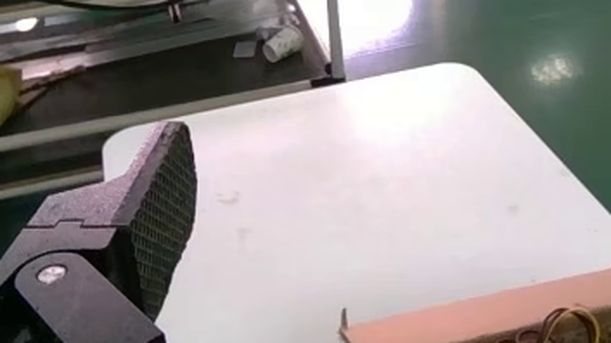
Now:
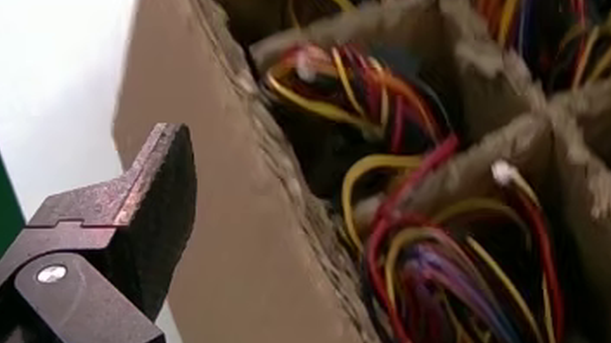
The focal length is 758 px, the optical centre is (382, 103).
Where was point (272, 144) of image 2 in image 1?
out of view
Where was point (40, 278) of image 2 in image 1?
on the gripper
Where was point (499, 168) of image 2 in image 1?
out of view
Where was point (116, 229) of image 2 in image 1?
on the gripper
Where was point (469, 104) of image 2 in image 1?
out of view
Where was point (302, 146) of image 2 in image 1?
out of view
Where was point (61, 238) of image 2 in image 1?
on the gripper
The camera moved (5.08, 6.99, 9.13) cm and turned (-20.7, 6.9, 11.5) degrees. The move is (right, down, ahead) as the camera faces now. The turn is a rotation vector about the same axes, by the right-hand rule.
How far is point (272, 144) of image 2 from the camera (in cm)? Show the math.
Same point in image 1: out of view, so can't triangulate
Depth ≈ 27.1 cm
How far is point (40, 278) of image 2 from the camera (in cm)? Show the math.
Same point in image 1: it moves with the camera, so can't triangulate
Depth ≈ 9.9 cm
